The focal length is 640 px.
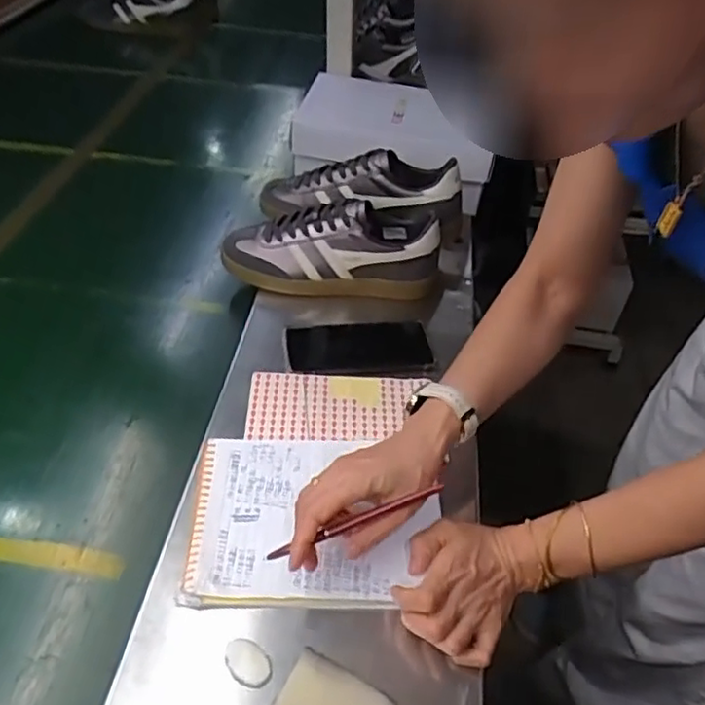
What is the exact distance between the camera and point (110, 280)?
814 mm

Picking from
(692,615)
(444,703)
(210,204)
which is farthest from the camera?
(210,204)

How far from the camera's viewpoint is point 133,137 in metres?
1.384

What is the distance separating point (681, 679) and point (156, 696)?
71.2 centimetres

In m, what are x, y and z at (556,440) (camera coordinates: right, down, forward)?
(0.538, 0.232, 1.698)

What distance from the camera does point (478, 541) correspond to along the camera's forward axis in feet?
1.732

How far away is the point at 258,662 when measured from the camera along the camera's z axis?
0.475 m

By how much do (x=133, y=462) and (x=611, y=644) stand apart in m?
0.692

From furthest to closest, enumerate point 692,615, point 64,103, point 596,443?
point 596,443 → point 64,103 → point 692,615

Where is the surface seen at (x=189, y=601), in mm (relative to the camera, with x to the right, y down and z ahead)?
(-128, 194, 505)

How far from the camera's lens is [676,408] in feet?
2.493

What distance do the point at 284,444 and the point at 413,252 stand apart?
28.6 cm

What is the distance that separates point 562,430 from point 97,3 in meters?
1.504

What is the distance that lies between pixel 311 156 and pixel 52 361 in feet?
1.495

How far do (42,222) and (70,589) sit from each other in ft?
1.539

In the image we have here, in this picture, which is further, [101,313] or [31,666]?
[101,313]

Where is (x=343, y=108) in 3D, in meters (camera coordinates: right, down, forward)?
(-0.013, -0.353, 0.930)

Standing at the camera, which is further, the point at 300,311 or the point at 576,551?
the point at 300,311

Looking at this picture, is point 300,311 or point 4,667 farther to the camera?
point 300,311

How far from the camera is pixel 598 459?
1.681m

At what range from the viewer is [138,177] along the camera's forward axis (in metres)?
0.956

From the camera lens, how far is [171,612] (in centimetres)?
50.3

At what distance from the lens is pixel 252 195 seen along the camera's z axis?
99.4cm
